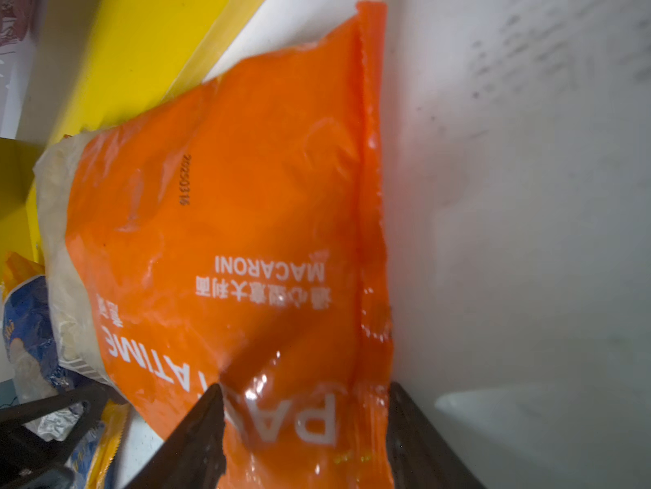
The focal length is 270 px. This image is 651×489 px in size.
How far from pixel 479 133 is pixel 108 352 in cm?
18.5

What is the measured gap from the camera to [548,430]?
3.04 inches

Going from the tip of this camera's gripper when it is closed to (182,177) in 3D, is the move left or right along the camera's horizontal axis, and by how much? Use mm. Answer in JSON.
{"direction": "left", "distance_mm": 41}

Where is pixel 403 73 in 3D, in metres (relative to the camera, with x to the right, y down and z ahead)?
(0.024, -0.050, 0.088)

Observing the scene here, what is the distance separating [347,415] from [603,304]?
0.236 feet

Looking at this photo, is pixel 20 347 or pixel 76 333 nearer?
pixel 76 333

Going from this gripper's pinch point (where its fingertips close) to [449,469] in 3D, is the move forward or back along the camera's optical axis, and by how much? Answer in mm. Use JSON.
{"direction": "back", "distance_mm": 31}

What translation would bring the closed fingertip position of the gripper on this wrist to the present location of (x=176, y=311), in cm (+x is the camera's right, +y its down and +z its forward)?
(-4.7, -2.6, 0.4)

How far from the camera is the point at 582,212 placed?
7.0cm

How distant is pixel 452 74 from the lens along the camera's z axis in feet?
0.265

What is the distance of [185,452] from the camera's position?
0.063m

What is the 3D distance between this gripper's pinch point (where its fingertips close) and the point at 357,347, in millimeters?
28

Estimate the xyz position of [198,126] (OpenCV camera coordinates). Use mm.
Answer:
(-44, -38, 90)

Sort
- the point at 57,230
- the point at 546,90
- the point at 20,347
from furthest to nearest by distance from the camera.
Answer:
the point at 20,347 > the point at 57,230 > the point at 546,90

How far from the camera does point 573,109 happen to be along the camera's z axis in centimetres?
6.9

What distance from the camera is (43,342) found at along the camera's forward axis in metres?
0.249

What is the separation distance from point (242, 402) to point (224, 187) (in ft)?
0.220

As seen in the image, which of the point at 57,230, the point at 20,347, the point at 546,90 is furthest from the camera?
the point at 20,347

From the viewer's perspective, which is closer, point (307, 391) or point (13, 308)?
point (307, 391)

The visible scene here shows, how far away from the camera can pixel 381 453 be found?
0.092 meters

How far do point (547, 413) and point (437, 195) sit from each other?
0.061 meters

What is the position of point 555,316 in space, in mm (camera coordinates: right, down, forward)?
(58, 17, 75)

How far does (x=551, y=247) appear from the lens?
0.242ft

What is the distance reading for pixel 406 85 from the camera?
3.44 inches

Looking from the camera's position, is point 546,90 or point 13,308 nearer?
point 546,90

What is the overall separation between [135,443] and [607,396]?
30.8 centimetres

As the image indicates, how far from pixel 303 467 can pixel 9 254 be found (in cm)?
43.7
